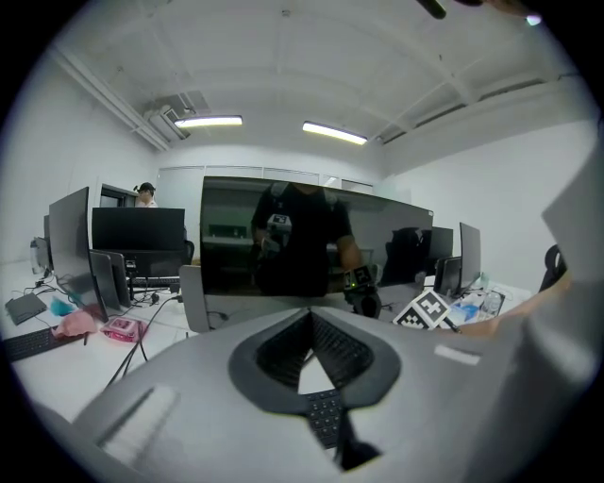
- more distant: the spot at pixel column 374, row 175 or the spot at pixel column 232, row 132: The spot at pixel column 374, row 175.
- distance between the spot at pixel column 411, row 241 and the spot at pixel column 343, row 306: 0.26 meters.
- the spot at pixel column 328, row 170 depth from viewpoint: 2.87 meters.
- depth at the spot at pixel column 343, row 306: 0.31 meters.
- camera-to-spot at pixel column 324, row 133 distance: 2.07 meters.
